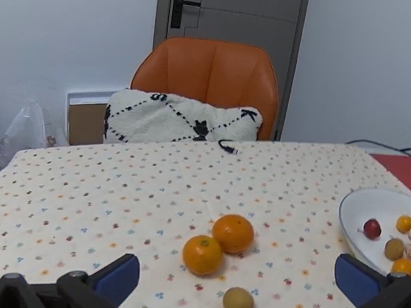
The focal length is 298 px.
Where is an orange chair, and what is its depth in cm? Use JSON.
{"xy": [210, 79], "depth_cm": 95.9}
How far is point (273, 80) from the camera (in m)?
0.89
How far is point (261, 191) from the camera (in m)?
0.44
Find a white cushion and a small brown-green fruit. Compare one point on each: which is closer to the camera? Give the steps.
White cushion: pixel (182, 119), depth ≈ 85.3 cm
Small brown-green fruit: pixel (238, 303), depth ≈ 23.7 cm
Depths: 23.7 < 85.3
Answer: small brown-green fruit
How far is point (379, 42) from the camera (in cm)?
111.0
